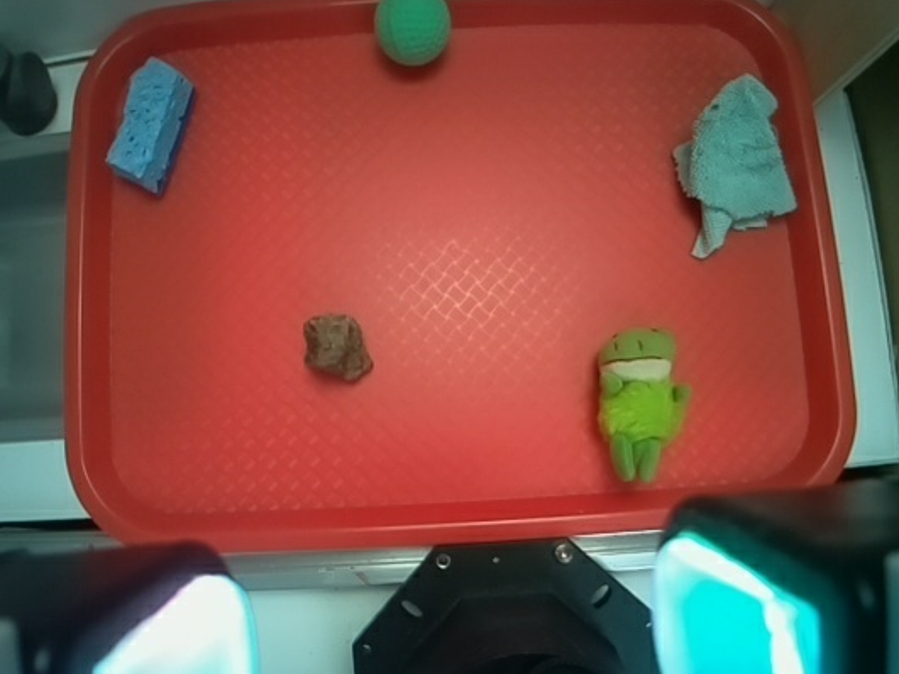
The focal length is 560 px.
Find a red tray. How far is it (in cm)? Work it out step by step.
Pixel: (452, 508)
Opposite edges: (67, 283), (831, 245)
Size in the image = √((831 - 67)² + (283 - 245)²) = 765 px
True size ≈ 41.4 cm
Depth = focal length · true size / size in the image = 560 · 41.4 / 765 = 30.3 cm
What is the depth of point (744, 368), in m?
0.300
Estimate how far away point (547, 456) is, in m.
0.293
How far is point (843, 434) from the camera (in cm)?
28.3
